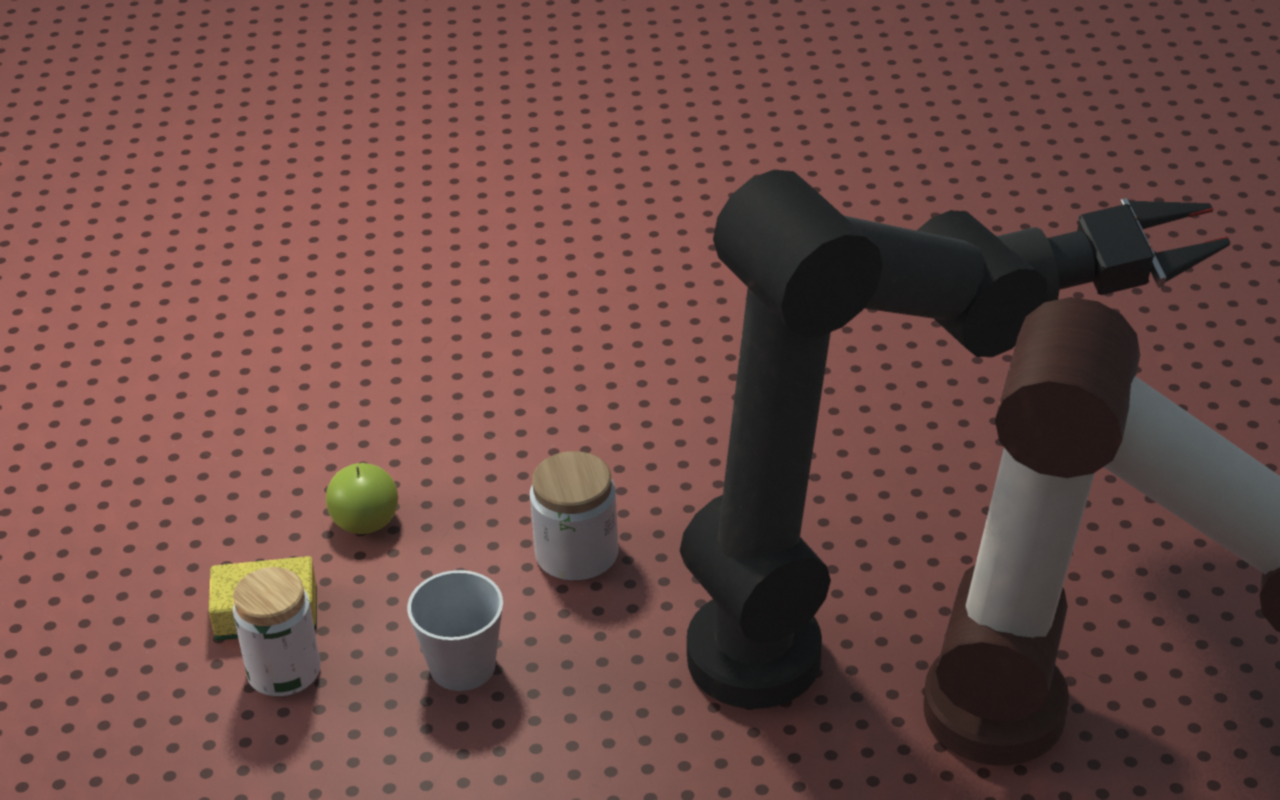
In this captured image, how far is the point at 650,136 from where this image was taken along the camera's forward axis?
2721 mm

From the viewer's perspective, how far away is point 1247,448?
7.448 ft

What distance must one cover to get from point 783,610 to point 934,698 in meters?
0.16

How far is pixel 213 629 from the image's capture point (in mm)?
2101

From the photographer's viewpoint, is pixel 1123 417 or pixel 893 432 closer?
pixel 1123 417

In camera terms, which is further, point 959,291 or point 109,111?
point 109,111

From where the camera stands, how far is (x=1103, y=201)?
2594 mm

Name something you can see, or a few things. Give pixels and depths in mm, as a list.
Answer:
- jar (574, 516): 2098 mm

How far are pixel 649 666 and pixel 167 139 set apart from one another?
1.06 metres

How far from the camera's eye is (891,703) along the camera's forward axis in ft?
6.66

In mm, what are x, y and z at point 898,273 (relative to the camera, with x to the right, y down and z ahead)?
(214, -105, 1848)

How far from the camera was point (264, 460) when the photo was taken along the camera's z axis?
230.0cm

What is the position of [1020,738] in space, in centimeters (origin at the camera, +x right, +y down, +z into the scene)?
(33.2, 29.5, 194.9)

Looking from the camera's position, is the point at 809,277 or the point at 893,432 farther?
the point at 893,432

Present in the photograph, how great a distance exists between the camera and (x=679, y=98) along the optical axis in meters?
2.78

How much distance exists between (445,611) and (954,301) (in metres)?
0.55

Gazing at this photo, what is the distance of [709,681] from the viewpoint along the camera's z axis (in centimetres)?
202.4

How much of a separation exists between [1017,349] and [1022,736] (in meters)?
0.39
